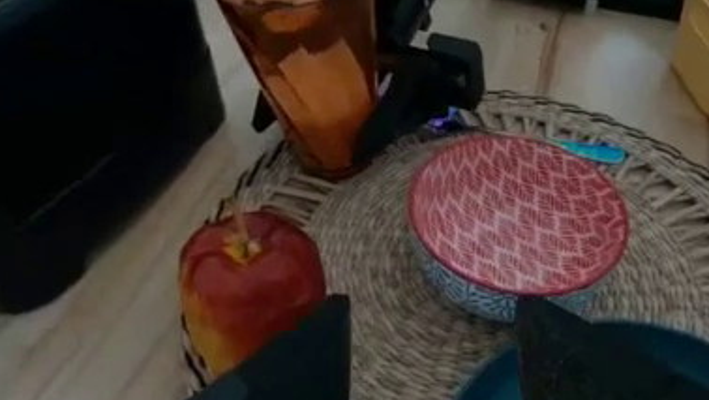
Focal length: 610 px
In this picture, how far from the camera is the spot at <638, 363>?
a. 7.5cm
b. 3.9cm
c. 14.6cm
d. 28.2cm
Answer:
a. 7.5cm
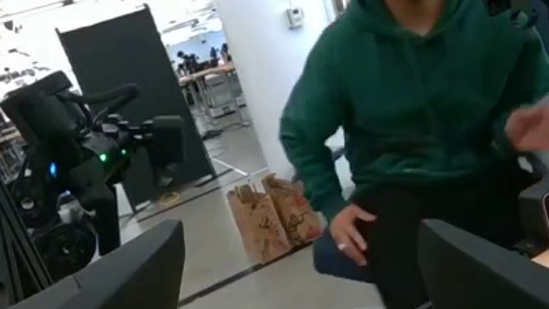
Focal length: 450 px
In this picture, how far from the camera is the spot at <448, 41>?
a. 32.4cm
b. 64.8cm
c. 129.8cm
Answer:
b. 64.8cm
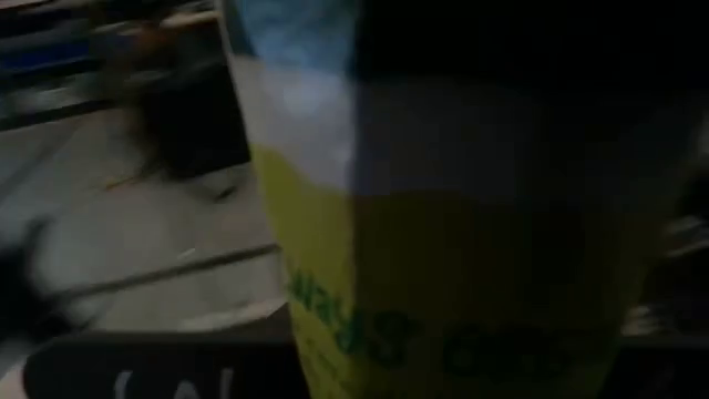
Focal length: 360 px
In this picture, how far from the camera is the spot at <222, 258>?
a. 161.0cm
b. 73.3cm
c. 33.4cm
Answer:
a. 161.0cm
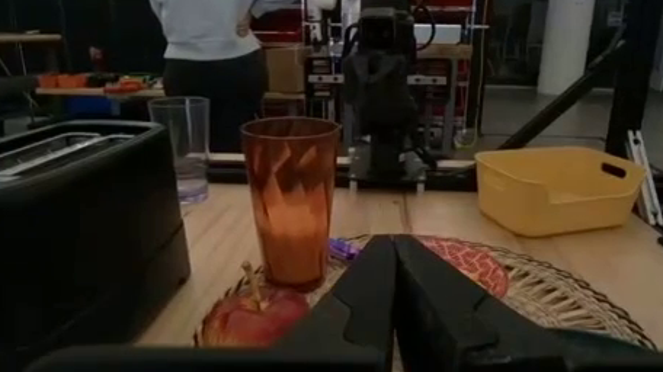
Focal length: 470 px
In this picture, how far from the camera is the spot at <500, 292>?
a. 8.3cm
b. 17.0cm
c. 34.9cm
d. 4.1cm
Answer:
c. 34.9cm
